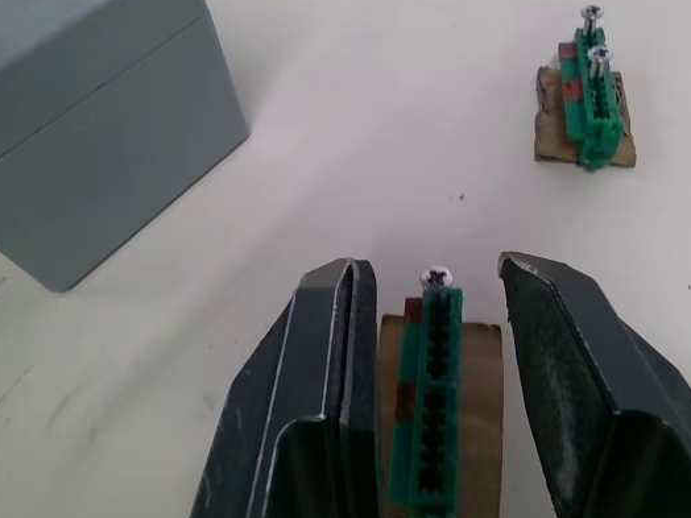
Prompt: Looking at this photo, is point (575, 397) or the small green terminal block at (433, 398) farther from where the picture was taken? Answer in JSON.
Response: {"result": "small green terminal block at (433, 398)"}

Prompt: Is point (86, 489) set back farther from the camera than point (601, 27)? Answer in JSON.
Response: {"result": false}

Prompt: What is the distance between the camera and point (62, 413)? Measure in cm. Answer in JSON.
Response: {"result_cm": 11.3}

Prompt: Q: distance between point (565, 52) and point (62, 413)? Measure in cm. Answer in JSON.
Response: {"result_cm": 16.2}

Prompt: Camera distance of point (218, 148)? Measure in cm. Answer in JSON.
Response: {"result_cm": 15.3}

